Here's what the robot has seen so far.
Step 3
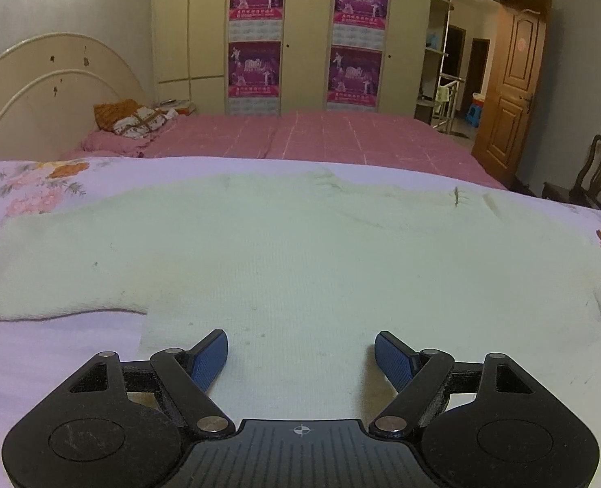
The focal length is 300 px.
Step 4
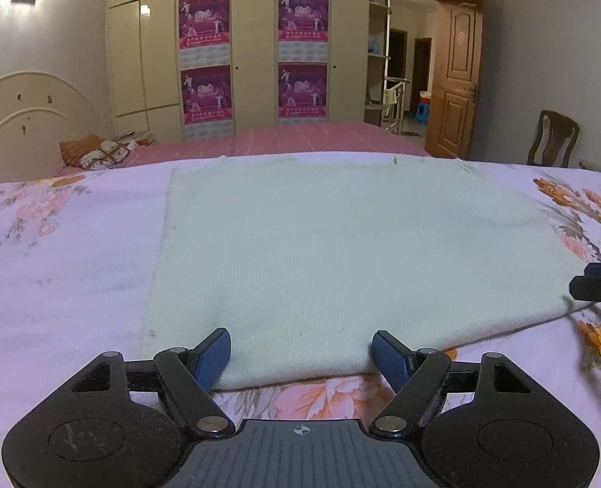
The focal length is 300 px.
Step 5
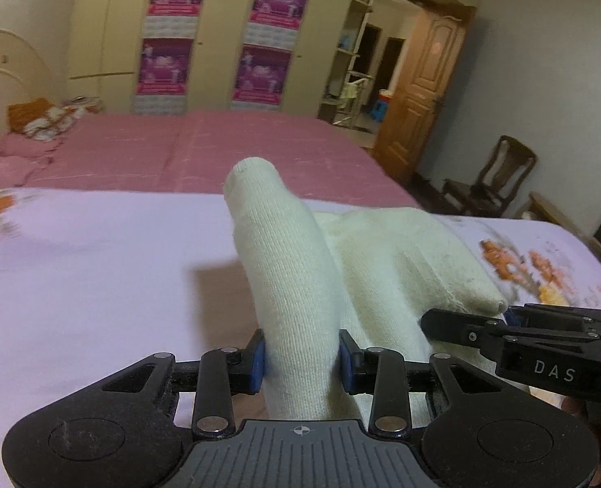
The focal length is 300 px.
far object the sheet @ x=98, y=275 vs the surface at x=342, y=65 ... The surface at x=342, y=65.
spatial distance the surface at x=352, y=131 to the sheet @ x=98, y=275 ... 443 centimeters.
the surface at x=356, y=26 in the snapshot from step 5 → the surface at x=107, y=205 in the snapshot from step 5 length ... 286 centimeters.
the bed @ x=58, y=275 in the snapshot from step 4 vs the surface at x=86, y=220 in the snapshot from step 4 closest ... The bed @ x=58, y=275 in the snapshot from step 4.
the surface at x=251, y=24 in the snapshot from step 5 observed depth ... 176 centimeters.
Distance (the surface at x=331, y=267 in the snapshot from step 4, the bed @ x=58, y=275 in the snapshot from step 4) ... 20 centimeters.
